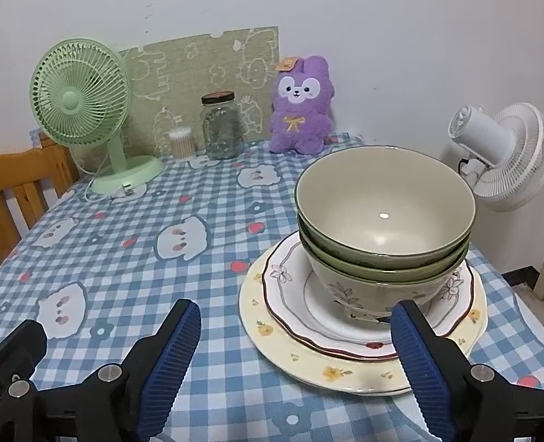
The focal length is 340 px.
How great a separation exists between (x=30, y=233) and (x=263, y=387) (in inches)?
21.29

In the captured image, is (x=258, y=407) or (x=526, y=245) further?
(x=526, y=245)

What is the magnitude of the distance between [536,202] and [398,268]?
1206mm

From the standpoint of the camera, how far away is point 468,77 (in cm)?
74.0

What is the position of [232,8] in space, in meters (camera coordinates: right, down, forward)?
(-0.096, -0.473, 0.637)

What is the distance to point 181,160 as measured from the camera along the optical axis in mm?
724

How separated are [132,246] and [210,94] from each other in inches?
15.71

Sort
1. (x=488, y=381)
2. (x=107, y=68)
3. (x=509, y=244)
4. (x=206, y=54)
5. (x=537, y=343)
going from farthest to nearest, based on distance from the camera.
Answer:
(x=509, y=244) → (x=206, y=54) → (x=107, y=68) → (x=537, y=343) → (x=488, y=381)

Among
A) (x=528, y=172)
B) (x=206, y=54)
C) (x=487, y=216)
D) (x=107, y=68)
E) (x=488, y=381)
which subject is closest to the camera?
(x=488, y=381)

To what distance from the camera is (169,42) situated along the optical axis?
2.170ft

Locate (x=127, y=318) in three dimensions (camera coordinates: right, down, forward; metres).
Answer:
(-0.154, 0.102, 0.321)

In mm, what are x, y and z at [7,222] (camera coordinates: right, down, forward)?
(-823, 7, 803)

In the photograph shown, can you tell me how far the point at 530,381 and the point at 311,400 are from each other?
181mm

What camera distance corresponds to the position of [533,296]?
1097mm

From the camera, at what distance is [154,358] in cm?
8.5

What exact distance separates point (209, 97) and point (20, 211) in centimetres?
66.3

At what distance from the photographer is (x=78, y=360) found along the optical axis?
269mm

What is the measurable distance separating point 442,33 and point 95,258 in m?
0.905

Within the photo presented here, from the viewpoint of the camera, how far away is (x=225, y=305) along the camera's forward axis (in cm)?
32.7

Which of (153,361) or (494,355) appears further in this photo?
(494,355)

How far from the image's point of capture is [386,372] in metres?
0.190

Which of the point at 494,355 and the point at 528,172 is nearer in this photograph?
the point at 494,355

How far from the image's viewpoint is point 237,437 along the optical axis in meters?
0.201
